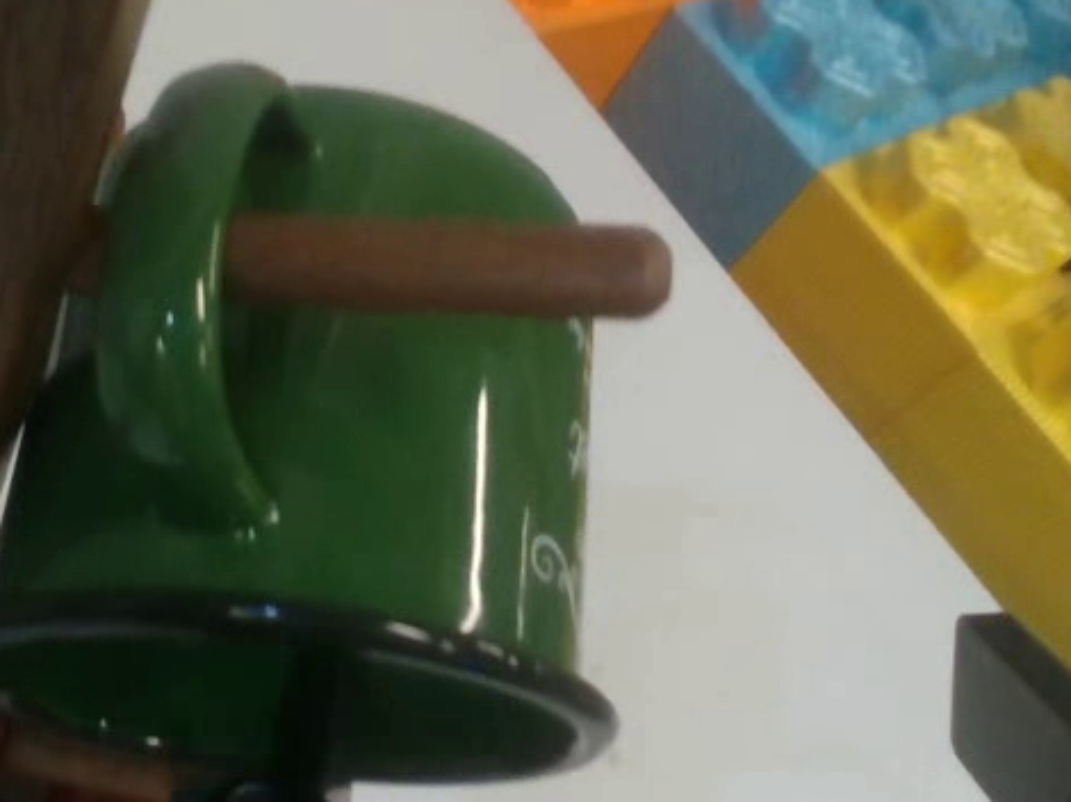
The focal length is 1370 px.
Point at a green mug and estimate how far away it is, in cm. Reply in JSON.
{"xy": [256, 488], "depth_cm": 15.0}
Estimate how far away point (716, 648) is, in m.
0.507
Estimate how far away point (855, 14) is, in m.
0.949
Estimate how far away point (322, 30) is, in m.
0.603
